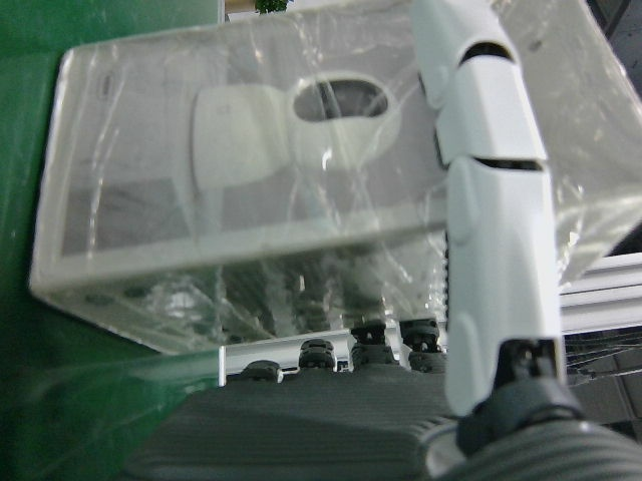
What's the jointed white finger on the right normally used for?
Gripping objects
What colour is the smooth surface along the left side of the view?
Green
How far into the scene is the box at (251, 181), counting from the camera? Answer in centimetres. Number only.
10.9
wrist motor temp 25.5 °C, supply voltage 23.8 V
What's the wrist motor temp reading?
The wrist motor temp is 25.5 °C.
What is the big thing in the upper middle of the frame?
It's a pale box wrapped in clear plastic, with a picture printed on its face.
